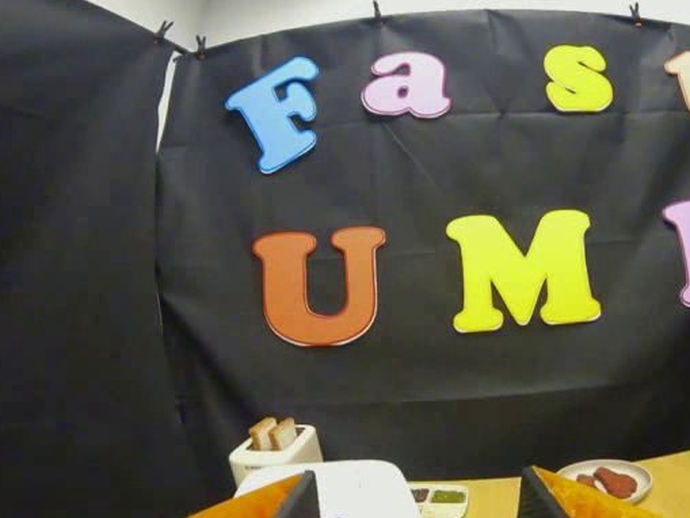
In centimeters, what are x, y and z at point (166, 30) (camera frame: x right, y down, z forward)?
(-58.2, -78.1, 106.1)

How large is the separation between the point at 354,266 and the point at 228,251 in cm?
30.1

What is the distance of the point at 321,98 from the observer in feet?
3.364

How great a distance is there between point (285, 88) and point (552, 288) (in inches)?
34.04

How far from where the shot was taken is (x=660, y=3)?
909 millimetres

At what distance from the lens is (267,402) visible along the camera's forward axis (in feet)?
2.948

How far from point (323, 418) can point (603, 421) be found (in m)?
0.612

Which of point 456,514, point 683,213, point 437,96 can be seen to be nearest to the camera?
point 456,514

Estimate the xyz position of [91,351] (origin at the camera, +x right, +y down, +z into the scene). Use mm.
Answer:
(-542, 201, 775)

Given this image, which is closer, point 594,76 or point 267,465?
point 267,465

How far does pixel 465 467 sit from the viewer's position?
0.794 meters

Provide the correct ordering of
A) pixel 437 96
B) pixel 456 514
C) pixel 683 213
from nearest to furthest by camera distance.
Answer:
pixel 456 514, pixel 683 213, pixel 437 96

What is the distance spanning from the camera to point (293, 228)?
38.37 inches

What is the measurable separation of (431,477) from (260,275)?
62.8cm

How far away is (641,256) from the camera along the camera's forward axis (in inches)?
30.30

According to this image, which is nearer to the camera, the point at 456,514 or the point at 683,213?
the point at 456,514

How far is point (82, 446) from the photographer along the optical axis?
2.241 feet

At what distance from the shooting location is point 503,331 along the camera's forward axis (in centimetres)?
83.5

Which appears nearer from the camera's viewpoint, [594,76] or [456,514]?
[456,514]

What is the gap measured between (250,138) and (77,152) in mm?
438

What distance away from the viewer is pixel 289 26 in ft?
3.712

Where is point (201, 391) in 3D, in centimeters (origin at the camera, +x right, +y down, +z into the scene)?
(-35.0, 33.9, 93.8)

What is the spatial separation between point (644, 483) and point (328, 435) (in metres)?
0.643
